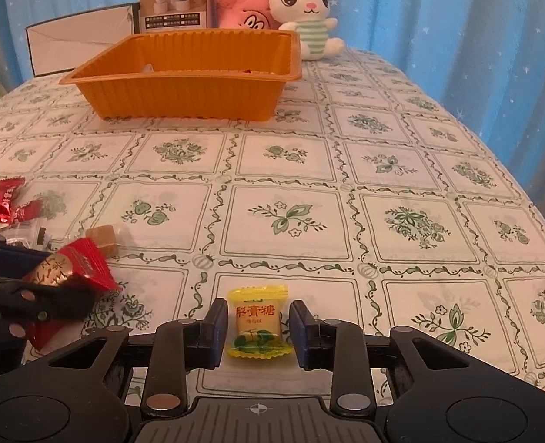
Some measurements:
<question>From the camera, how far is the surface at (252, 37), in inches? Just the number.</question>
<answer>16.9</answer>
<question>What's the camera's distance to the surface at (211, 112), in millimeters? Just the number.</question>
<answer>338</answer>
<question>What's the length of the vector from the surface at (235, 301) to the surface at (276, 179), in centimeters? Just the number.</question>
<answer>14.2</answer>
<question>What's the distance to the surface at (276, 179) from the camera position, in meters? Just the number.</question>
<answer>0.265</answer>
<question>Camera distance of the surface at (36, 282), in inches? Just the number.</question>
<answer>5.4</answer>
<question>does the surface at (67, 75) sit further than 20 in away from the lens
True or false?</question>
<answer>false</answer>
